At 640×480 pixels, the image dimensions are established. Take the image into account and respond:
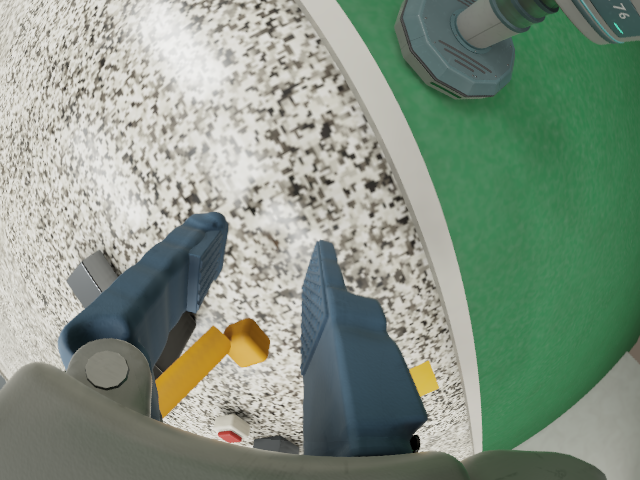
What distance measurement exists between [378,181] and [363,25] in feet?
3.375

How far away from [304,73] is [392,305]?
0.637 feet

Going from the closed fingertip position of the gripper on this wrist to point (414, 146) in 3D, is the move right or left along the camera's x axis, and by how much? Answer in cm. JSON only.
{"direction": "right", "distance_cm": 6.8}

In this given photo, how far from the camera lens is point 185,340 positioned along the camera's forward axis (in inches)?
7.34

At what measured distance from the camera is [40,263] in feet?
0.623

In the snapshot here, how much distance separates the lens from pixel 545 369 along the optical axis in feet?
5.480

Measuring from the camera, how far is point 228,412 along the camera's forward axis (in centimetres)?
27.2

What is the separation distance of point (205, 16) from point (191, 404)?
1.389 ft

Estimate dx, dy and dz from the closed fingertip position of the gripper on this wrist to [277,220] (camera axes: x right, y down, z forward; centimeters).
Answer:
(-2.4, -2.7, 3.8)

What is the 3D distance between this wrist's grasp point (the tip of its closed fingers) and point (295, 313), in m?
0.085

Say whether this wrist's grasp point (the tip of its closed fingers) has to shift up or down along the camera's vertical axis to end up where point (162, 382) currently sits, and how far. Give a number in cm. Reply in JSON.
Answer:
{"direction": "down", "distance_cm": 5.3}

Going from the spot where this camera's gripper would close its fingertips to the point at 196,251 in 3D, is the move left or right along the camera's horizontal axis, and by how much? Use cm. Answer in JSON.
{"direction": "left", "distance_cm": 4.0}

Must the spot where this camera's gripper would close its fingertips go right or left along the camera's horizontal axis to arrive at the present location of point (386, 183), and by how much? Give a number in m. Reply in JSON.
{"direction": "right", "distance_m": 0.054}

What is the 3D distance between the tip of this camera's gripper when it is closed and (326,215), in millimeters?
50

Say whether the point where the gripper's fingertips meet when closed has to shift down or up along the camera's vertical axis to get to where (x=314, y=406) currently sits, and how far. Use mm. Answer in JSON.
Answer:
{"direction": "down", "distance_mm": 34}

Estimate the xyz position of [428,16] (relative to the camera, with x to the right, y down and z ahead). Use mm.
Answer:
(379, -780, 598)

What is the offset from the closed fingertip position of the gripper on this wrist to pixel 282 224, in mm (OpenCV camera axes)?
(-20, -25, 39)

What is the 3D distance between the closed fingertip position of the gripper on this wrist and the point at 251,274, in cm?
7.3

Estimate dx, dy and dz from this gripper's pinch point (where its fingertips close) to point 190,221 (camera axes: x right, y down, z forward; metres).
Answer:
(-0.054, -0.022, -0.034)

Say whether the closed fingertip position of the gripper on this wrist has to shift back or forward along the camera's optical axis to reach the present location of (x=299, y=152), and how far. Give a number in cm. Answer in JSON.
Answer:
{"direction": "forward", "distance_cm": 2.2}
